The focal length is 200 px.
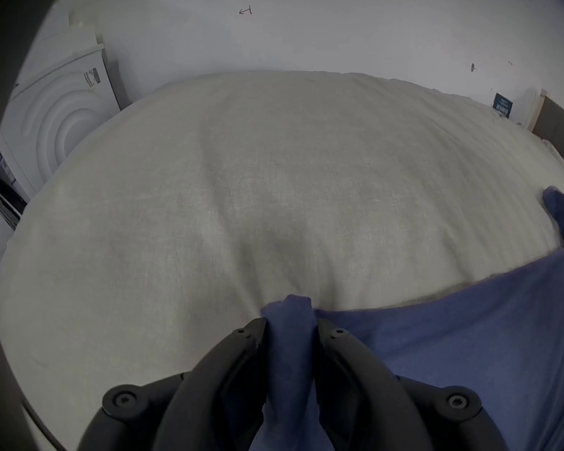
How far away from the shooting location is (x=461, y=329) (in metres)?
0.085

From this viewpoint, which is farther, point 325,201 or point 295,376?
point 325,201

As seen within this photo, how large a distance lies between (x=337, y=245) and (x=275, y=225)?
43 millimetres

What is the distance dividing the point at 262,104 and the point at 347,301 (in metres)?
0.310

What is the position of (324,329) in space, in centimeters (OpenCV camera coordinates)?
(2.0, 5.0, 8.8)

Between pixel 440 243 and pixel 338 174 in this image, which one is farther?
pixel 338 174

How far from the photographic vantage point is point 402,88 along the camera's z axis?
1.444 ft

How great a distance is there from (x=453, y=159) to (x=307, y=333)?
10.41 inches

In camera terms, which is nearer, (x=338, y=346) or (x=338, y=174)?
(x=338, y=346)

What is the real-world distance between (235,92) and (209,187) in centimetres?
32.1

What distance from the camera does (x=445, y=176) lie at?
16.5 centimetres

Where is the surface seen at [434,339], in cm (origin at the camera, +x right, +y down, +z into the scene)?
(9.1, 6.8, 8.6)

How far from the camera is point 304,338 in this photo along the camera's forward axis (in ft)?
0.295

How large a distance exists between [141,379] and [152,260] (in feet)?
0.260

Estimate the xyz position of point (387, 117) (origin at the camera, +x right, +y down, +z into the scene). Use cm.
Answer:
(15.8, -16.7, 25.5)

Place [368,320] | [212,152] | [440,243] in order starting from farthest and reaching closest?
[212,152]
[440,243]
[368,320]

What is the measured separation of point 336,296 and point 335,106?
288 mm

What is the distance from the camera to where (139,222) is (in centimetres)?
14.6

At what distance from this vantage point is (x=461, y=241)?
117 mm

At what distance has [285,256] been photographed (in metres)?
0.120

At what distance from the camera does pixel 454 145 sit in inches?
8.40

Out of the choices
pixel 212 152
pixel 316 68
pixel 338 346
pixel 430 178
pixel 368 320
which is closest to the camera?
pixel 338 346

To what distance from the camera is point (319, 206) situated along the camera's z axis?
143 millimetres
